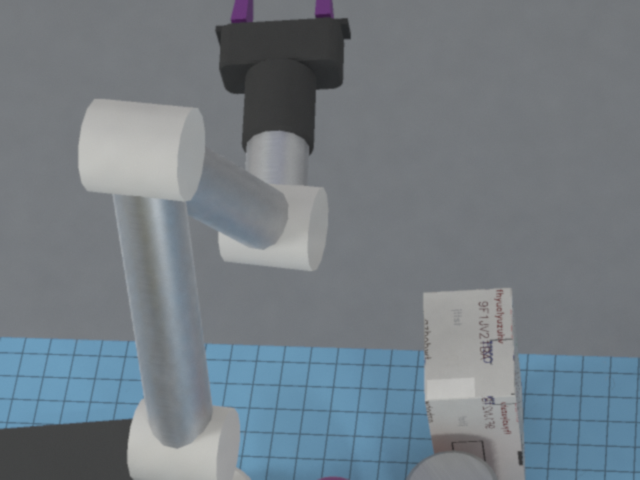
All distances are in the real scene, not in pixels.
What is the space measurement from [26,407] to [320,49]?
40.8cm

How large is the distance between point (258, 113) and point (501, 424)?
11.97 inches

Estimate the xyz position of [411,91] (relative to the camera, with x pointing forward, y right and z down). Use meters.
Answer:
(3.034, 0.124, -0.201)

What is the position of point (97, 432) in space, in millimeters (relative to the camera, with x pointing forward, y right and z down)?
(1873, -186, 161)

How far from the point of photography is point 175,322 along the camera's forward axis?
5.247ft

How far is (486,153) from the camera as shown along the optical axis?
116.48 inches

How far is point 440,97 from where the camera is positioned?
3022 millimetres

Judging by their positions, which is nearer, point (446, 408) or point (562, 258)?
point (446, 408)

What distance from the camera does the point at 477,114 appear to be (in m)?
3.00

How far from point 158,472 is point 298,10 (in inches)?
60.52

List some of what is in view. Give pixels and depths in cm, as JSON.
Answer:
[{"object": "box", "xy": [474, 377], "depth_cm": 168.8}]

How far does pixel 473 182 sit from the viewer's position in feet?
9.63

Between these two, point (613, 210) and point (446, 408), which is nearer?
point (446, 408)

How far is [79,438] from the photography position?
187.2cm

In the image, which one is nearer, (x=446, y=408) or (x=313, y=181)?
(x=446, y=408)

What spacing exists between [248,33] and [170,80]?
132.0cm

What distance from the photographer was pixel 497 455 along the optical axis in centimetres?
174.9

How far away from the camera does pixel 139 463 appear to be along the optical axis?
5.537 feet
